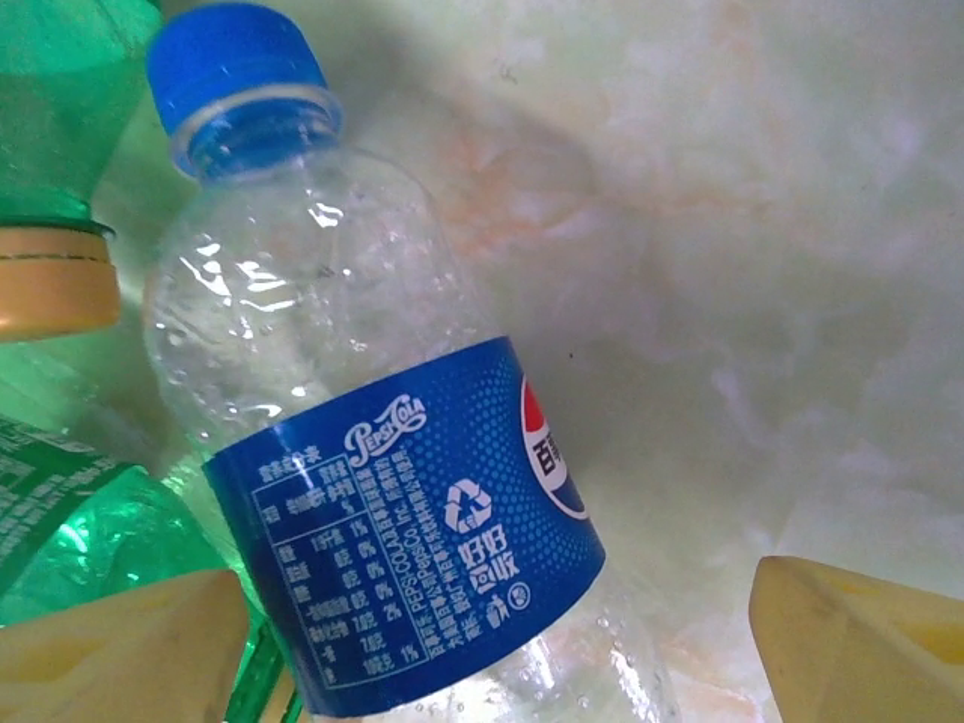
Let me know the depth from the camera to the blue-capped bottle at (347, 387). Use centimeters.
Close to 8.3cm.
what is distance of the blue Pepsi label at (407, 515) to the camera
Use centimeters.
Close to 7.9cm.
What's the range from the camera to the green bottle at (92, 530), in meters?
Close to 0.104m.
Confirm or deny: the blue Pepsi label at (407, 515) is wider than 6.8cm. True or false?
false
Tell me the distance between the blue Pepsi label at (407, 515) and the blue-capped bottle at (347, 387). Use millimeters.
Close to 20mm.
